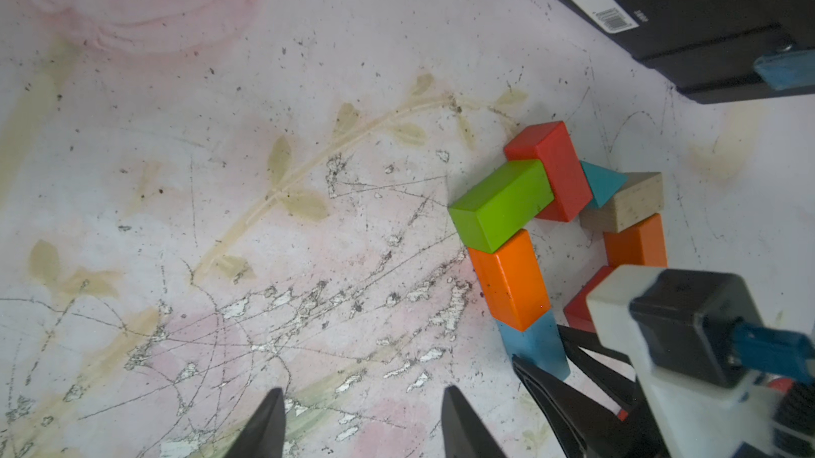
In the wrist camera, up or down from the end effector centerline, how far is the notch-side red brick at (555, 167)?
up: 1.3 centimeters
How long is a straight line from the fingertips to the teal triangle?
23.8 centimeters
How far should you strafe to line up with the green brick at (500, 206)?
right: 8.5 centimeters
Left/right offset of the notch-side red brick at (555, 167) with respect to the end effector?
right: 12.7 centimeters
Straight-line distance, gripper fingertips to the light blue brick at (533, 346)?
18.4 centimeters
How far left or right should I steer the arm to line up with the plain-wood brick at (631, 202)?
right: 20.3 centimeters
